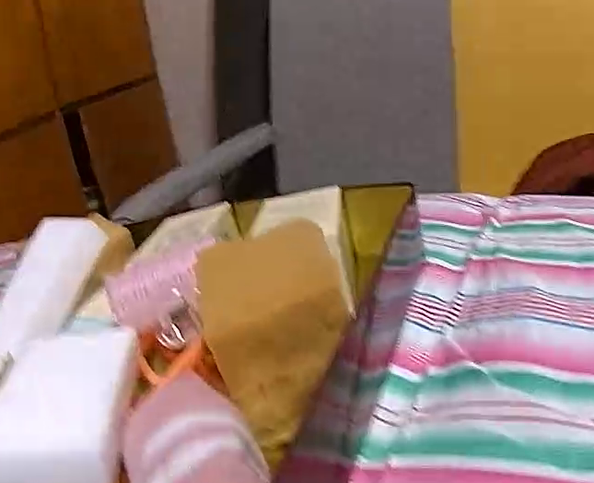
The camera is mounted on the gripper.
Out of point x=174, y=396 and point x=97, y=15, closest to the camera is point x=174, y=396.
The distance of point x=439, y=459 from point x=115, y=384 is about 13.1 cm.
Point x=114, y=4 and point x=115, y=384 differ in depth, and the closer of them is point x=115, y=384.
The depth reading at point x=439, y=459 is 20.1 cm.
